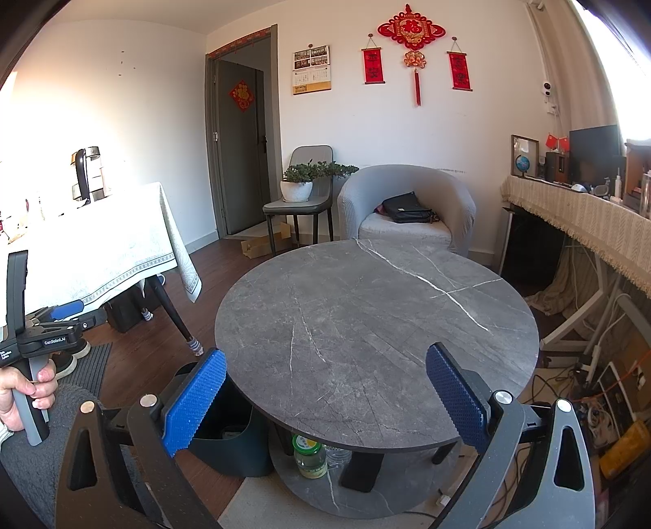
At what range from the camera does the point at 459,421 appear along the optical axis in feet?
0.23

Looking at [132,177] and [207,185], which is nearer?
[132,177]

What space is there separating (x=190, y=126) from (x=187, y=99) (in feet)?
0.97

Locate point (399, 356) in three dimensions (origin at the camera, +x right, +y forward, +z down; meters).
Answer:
(0.079, 0.245, 0.086)

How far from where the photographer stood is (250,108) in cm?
235.1

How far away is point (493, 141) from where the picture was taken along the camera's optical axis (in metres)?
1.24

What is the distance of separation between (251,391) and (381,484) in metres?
0.41

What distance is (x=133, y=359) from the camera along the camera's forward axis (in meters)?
0.88

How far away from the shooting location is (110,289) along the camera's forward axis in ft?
1.72

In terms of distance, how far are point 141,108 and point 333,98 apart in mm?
1597

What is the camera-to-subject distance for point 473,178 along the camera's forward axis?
142.3 centimetres

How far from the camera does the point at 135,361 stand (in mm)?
870

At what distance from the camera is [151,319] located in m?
1.18

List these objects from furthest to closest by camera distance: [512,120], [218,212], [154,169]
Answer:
[218,212] > [154,169] > [512,120]

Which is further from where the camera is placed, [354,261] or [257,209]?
[257,209]

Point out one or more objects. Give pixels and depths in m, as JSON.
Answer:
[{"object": "round grey table", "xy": [378, 318], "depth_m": 0.309}]

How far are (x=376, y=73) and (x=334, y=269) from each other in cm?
170.3

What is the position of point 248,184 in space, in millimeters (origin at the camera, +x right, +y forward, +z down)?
(-881, 2678, -1044)
